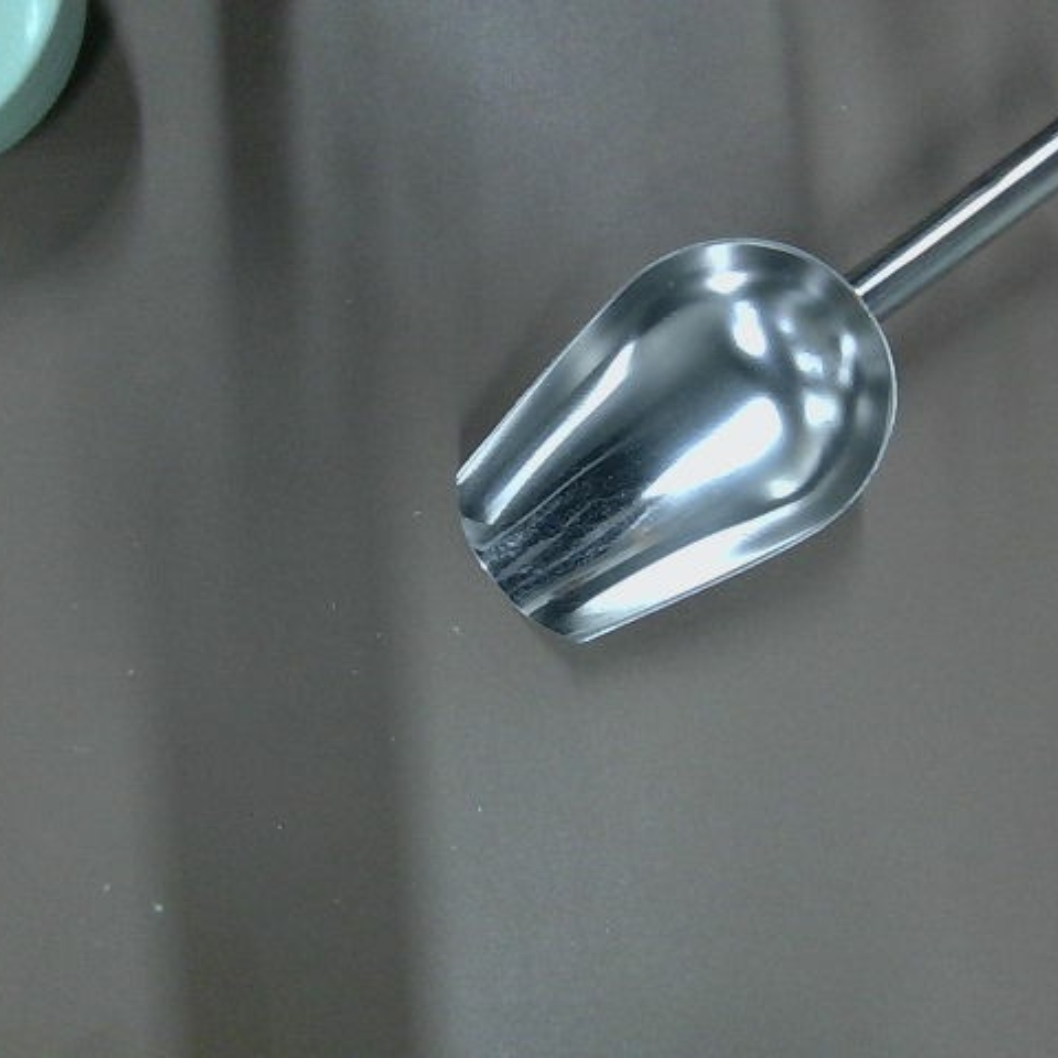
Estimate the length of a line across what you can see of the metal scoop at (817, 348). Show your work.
Actual size ≈ 7.8 cm
Edges: (712, 243), (892, 422)
Size in the image = √((892 - 712)² + (422 - 243)²) = 254 px
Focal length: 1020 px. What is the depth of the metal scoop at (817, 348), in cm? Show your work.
Distance = focal length × actual size / size in the image = 1020 × 7.8 / 254 = 31.3 cm
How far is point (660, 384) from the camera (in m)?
0.331
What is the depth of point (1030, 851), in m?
0.353
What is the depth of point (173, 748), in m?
0.357
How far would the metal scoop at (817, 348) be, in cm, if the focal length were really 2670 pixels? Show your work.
Distance = focal length × actual size / size in the image = 2670 × 7.8 / 254 = 82.0 cm
